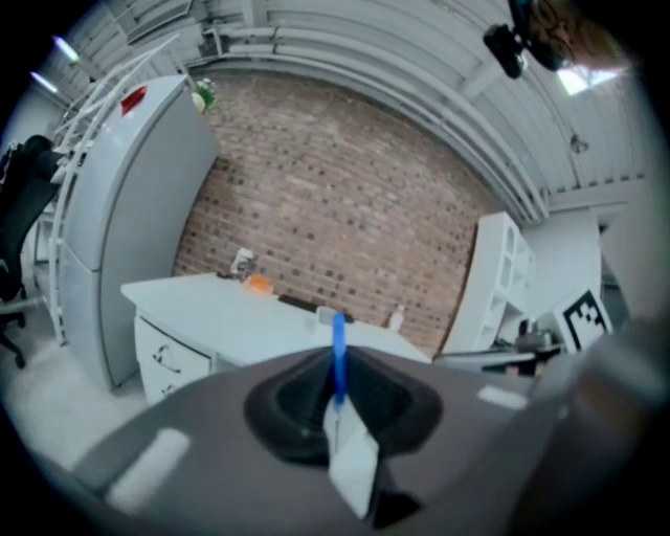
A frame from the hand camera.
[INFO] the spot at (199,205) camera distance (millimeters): 778
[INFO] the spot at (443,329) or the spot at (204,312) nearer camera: spot at (204,312)
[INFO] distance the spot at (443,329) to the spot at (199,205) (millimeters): 2047
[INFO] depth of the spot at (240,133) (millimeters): 790
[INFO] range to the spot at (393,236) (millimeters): 1017
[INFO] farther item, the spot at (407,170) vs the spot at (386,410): spot at (407,170)
